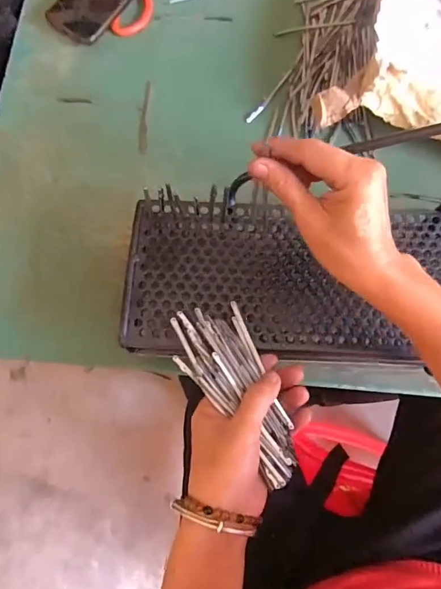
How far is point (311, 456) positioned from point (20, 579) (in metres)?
0.77

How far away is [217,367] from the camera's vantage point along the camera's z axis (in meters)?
0.35

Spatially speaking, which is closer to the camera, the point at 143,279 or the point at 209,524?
the point at 209,524

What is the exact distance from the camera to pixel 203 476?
31.2 centimetres

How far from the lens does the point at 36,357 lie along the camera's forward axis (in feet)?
1.49

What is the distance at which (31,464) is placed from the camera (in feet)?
3.34

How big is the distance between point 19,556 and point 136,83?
1019 mm

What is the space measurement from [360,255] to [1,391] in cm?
99.7

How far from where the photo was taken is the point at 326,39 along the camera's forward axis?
0.55 meters

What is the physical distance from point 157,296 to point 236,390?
0.370ft

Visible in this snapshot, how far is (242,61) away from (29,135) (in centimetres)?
28.2

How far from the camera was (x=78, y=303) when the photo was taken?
1.556ft

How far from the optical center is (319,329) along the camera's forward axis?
395mm

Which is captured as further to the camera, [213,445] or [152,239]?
[152,239]

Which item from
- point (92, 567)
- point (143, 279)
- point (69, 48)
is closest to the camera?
point (143, 279)

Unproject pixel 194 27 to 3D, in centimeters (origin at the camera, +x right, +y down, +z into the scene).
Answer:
(-3.4, -35.6, 57.2)

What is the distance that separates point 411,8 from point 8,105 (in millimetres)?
546

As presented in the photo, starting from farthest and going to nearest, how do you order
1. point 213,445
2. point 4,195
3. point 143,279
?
point 4,195 > point 143,279 > point 213,445

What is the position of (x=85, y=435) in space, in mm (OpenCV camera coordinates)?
(-315, 331, 1033)

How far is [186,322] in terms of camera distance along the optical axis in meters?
0.37

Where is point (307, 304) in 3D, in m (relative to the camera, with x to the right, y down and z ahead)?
(0.081, 0.009, 0.403)

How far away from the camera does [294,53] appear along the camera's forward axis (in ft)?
1.81

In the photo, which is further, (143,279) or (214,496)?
(143,279)
